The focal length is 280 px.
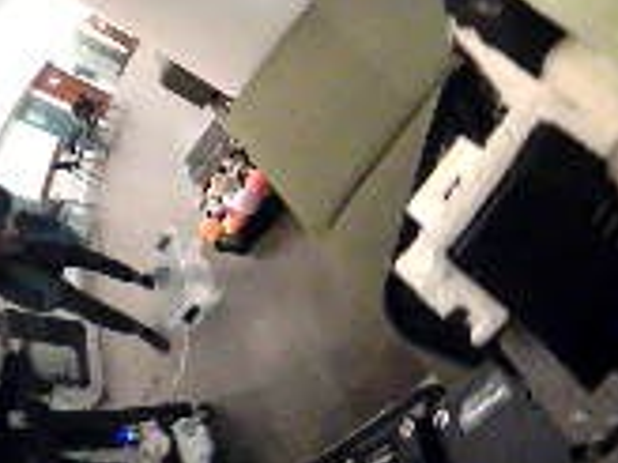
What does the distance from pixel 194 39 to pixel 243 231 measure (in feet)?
2.59

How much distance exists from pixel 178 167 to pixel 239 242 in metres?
1.50

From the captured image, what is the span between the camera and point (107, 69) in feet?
17.95

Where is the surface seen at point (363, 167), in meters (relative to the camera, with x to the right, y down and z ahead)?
(0.095, -0.111, 0.481)

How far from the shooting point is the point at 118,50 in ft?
18.18

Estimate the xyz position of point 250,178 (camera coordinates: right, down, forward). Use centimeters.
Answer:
(-24.2, -21.1, 114.7)

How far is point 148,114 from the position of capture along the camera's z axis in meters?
3.39

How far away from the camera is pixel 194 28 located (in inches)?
33.04

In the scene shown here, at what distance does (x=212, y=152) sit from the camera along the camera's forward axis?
1434 millimetres

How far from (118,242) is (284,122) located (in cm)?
327.9

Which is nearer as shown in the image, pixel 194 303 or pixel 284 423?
pixel 284 423

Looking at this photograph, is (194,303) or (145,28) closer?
(145,28)

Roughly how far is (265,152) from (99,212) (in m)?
4.53

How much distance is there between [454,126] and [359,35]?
41.7 cm

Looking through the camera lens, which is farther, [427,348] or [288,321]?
[288,321]

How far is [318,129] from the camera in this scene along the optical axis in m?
0.57

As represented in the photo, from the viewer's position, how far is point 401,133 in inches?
17.70

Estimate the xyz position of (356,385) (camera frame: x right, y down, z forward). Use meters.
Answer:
(0.141, 0.513, 0.878)

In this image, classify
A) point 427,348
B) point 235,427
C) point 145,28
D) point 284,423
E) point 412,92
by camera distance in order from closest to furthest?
point 427,348, point 412,92, point 145,28, point 284,423, point 235,427

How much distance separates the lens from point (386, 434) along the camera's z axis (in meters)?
0.47

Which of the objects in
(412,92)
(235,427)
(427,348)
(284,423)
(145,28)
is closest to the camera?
(427,348)

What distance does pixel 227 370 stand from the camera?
4.210 feet

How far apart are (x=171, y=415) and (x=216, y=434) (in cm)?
26.2
